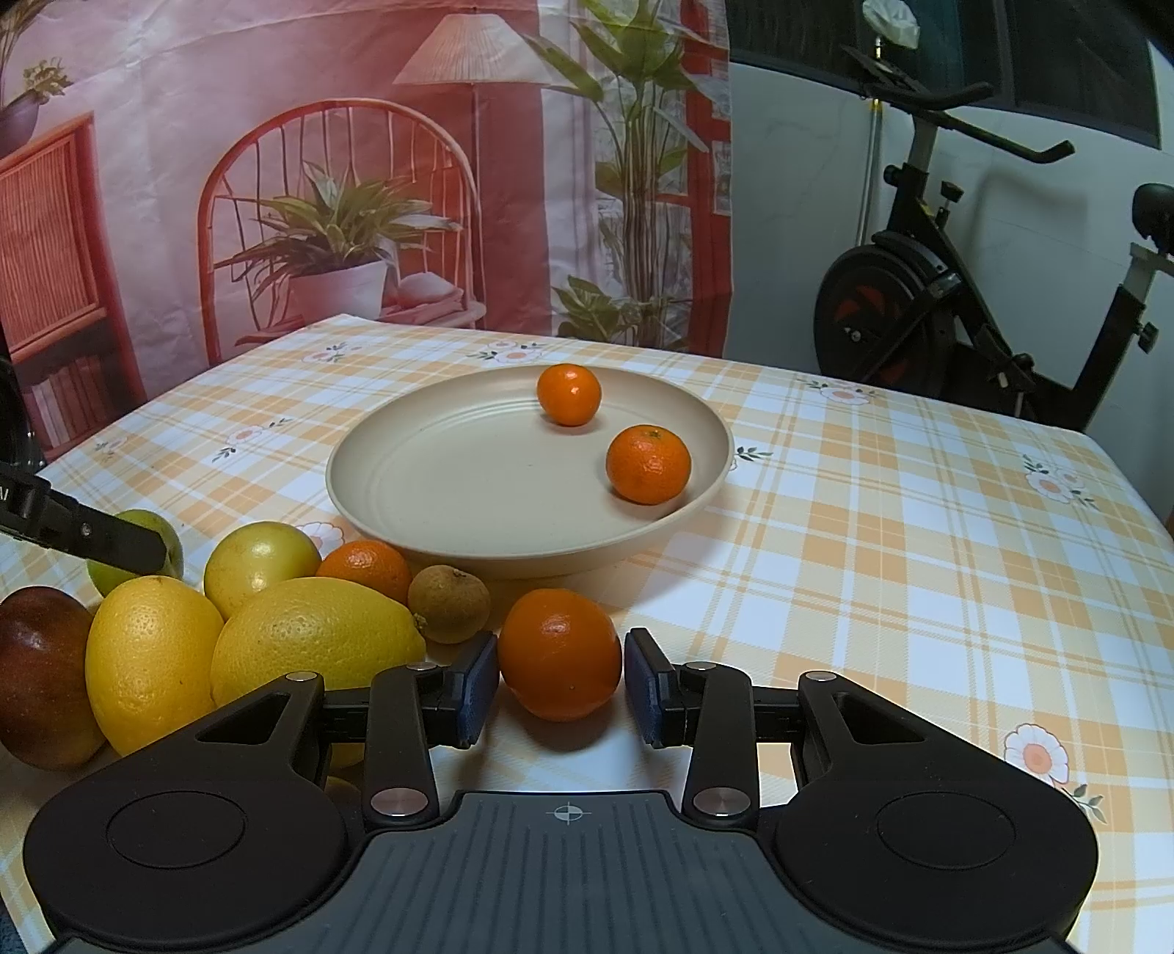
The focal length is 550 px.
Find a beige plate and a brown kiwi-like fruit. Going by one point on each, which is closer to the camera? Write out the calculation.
Beige plate: at (412, 507), depth ≈ 25.4 cm
Brown kiwi-like fruit: at (450, 606), depth ≈ 17.4 cm
Comparison: 17.4 < 25.4
Answer: brown kiwi-like fruit
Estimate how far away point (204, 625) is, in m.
0.137
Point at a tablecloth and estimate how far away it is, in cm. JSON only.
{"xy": [881, 573], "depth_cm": 20.1}
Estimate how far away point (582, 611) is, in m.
0.135
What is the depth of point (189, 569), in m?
0.225
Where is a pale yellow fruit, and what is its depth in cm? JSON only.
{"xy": [254, 562], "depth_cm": 16.4}
